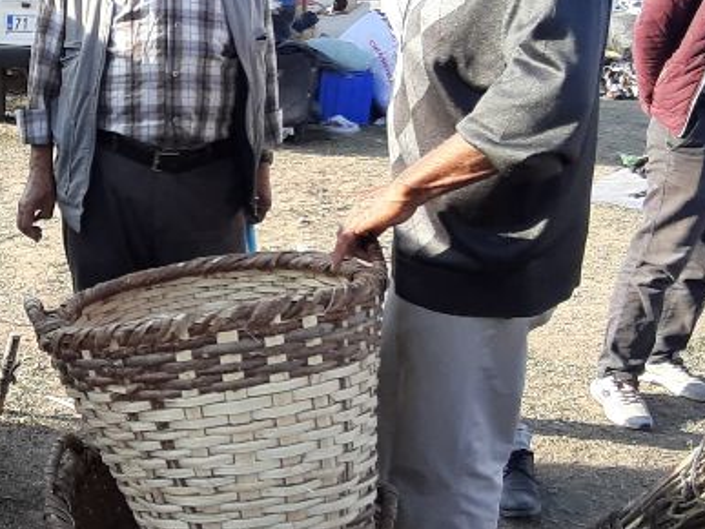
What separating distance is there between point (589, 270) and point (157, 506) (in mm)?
4496

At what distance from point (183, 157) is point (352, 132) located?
695 cm

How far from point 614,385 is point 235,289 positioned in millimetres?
2323

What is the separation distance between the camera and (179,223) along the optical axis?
2.70m

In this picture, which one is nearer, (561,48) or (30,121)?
(561,48)

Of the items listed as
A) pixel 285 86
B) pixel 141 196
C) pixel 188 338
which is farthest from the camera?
pixel 285 86

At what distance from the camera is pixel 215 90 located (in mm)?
2634

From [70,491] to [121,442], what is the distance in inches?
20.6

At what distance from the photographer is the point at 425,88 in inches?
80.7

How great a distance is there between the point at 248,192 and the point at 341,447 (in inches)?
44.7

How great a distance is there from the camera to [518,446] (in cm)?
337

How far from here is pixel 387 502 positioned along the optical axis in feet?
7.32

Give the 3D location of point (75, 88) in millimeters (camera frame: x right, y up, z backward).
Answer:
(-701, 447, -2582)

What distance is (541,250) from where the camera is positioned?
2111mm

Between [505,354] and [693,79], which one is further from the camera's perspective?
[693,79]

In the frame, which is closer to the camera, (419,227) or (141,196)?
(419,227)

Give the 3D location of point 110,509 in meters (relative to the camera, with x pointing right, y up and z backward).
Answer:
(-0.56, -0.56, -2.39)

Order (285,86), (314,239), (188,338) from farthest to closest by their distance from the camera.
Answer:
(285,86) > (314,239) > (188,338)

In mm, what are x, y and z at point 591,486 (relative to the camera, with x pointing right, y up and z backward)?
(744, -704, -3624)

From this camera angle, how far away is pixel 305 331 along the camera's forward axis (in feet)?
5.56

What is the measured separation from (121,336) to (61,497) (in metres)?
0.64

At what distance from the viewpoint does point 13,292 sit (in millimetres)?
4902

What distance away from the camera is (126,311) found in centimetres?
208
